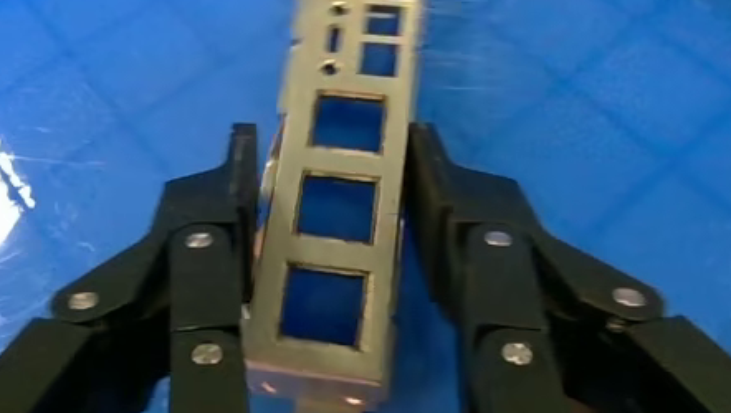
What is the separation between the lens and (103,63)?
20.2 centimetres

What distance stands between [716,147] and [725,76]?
2.4 cm

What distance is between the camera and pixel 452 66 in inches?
7.96

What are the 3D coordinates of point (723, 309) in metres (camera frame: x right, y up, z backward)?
(0.079, -0.022, -0.171)

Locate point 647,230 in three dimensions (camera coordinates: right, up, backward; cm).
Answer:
(6.6, -0.5, -18.0)

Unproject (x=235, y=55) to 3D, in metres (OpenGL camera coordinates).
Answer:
(-0.038, 0.044, -0.204)

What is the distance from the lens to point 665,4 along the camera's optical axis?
213 millimetres

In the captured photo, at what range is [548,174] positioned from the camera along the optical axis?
0.613 ft

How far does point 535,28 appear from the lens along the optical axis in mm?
209

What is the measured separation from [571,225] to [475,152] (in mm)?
30

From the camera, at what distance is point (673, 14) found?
21.1 cm

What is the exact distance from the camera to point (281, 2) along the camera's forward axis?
0.213 metres

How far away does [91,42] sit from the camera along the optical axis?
0.206 metres

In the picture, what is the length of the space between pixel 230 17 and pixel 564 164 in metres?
0.104

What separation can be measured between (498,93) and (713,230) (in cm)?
6.1

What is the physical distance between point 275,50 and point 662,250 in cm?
11.3

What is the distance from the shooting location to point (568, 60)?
0.668 feet
